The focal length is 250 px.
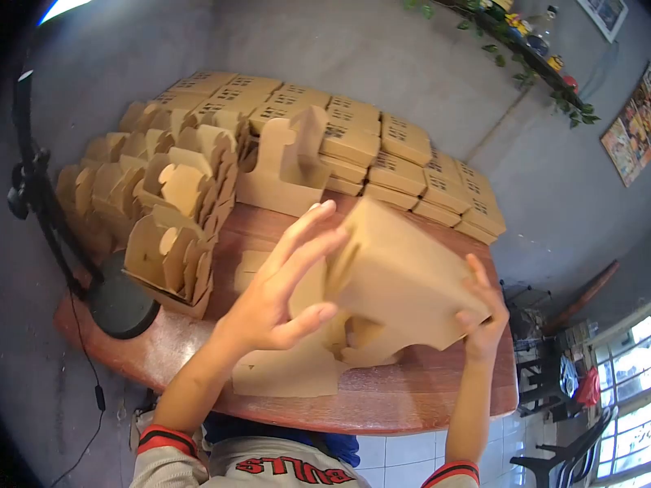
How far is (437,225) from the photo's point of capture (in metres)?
0.666

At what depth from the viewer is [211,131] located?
385mm

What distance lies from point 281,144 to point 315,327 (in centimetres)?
32.4

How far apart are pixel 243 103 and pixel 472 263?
0.579 metres

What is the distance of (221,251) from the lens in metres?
0.472

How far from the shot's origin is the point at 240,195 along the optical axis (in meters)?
0.506

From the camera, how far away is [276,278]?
0.206m

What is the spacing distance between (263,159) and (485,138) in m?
0.698

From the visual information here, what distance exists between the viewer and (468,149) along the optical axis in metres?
0.691

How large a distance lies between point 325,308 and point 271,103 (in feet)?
1.786

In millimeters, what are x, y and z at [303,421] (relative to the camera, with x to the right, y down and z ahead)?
(-41, 274, 316)

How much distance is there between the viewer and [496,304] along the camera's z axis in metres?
0.247

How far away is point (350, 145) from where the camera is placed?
1.685 ft

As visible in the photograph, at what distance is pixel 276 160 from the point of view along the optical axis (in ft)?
1.410

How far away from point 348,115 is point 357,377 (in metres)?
0.597

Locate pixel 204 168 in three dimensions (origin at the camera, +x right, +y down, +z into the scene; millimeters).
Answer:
(-177, -110, 321)

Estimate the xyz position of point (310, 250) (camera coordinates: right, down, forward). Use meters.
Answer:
(-0.013, 0.005, 0.205)
